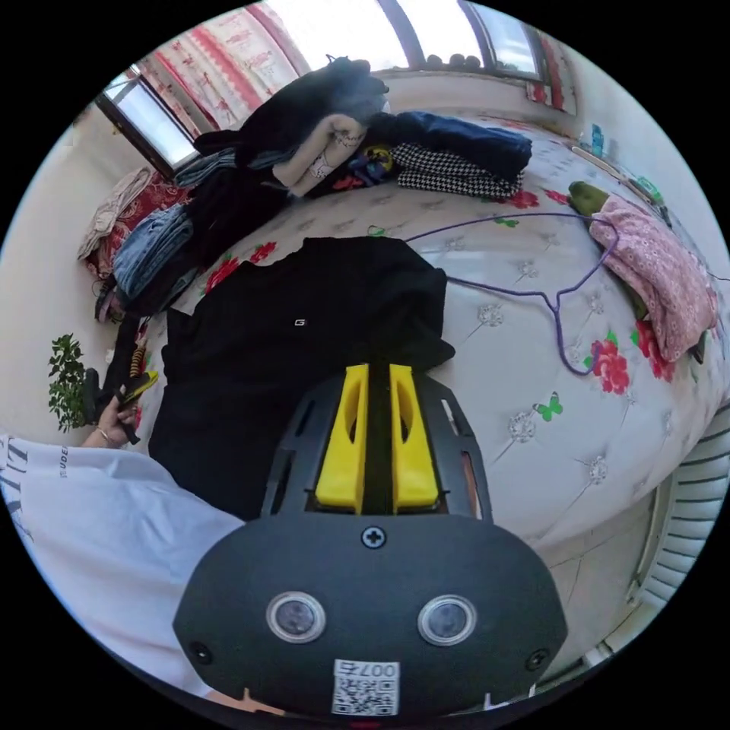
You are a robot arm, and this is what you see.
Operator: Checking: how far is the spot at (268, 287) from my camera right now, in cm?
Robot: Approximately 37.4 cm
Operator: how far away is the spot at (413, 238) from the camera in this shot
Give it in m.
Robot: Approximately 0.326 m
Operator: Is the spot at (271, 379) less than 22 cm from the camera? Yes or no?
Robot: No
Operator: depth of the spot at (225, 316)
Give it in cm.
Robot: Approximately 37.8 cm
